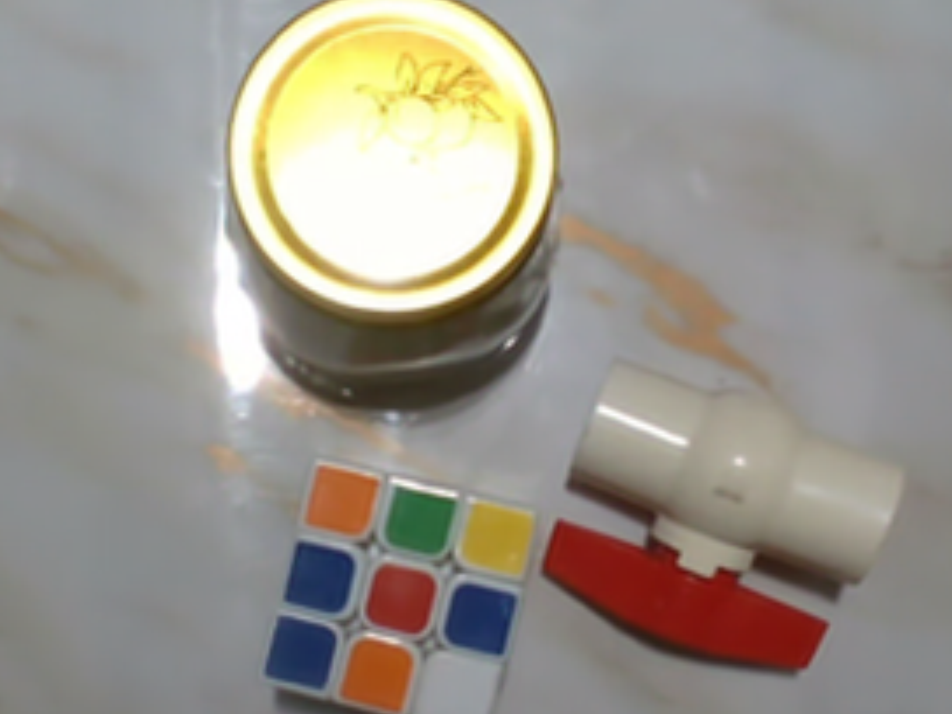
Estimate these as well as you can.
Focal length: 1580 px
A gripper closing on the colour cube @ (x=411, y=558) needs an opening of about 0.053 metres.
